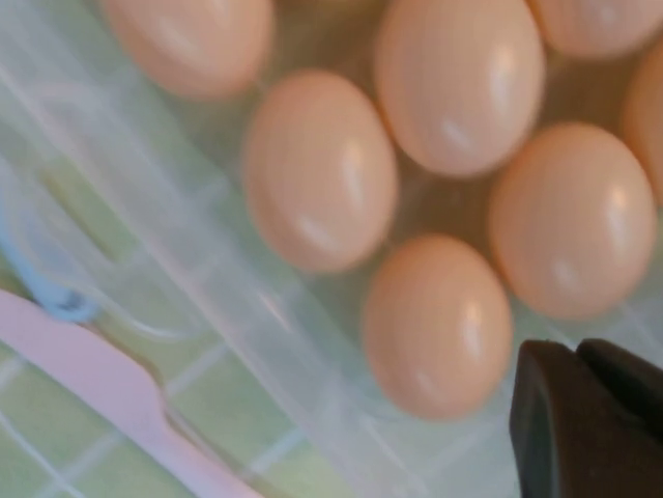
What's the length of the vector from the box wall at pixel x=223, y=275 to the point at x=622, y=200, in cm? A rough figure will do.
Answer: 13
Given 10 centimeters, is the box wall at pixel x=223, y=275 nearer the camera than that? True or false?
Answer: false
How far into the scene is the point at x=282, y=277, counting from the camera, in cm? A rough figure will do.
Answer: 22
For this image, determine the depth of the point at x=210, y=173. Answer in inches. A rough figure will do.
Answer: 8
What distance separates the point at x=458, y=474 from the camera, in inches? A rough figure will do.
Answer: 9
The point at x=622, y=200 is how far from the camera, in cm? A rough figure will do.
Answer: 17
